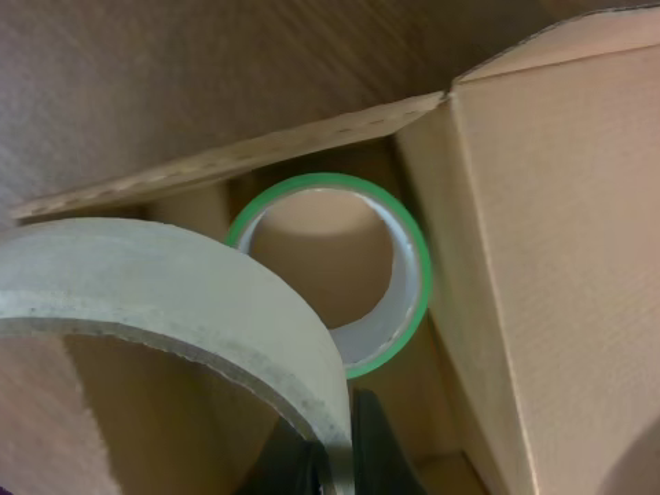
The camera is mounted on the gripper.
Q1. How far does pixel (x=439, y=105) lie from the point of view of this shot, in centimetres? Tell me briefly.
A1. The distance between the lens and pixel (x=439, y=105) is 15.1 centimetres.

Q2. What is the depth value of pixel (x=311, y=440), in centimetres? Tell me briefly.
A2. From the lens, pixel (x=311, y=440) is about 7.2 centimetres away.

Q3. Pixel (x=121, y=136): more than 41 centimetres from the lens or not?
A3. No

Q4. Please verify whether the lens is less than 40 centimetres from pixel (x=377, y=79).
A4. Yes

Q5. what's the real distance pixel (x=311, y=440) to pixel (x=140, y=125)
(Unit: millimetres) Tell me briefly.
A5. The distance of pixel (x=311, y=440) from pixel (x=140, y=125) is about 201 millimetres.

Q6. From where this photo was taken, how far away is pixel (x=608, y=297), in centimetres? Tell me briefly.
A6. Pixel (x=608, y=297) lies at roughly 17.2 centimetres from the camera.

